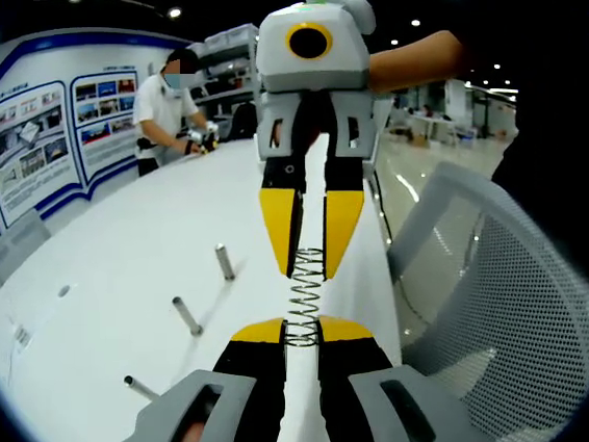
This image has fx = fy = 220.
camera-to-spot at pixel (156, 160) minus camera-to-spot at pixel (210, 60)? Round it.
-83 centimetres.

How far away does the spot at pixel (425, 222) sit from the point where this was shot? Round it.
26 centimetres.

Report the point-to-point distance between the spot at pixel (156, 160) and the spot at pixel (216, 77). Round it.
281 centimetres.

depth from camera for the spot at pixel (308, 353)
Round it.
20 centimetres.

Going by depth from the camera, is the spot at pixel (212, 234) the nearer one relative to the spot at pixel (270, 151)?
No.

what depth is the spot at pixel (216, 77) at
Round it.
306 centimetres.

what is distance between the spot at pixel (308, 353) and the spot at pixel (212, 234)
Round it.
30 centimetres.

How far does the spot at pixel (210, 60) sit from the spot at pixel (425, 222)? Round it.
293 centimetres.

